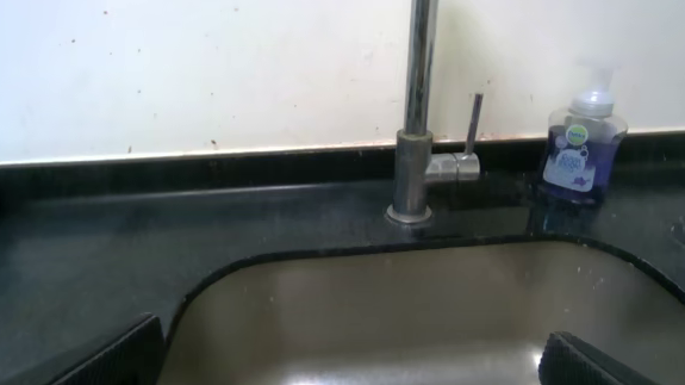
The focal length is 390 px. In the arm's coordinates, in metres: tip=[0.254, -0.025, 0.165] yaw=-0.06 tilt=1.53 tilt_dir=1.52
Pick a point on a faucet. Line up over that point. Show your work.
Faucet: pixel (423, 168)
Spot straight below the gripper: below the image
Error right in the image ≈ 0.064 m
Error up in the image ≈ 0.310 m
Image right, in the arm's axes = (cos(yaw), sin(yaw)) = (cos(-0.06), sin(-0.06)) = (0.998, -0.060)
Image up, in the arm's axes = (-sin(yaw), cos(yaw)) = (0.060, 0.998)
Move = error right × image right + error up × image up = 0.064 × (0.998, -0.060) + 0.310 × (0.060, 0.998) = (0.082, 0.306) m
New position = tip + move = (0.254, -0.025) + (0.082, 0.306) = (0.336, 0.281) m
Length of the move = √(0.082² + 0.306²) = 0.317 m
Lined up to begin with (within 0.02 m)? 0.317 ≥ 0.02, so no
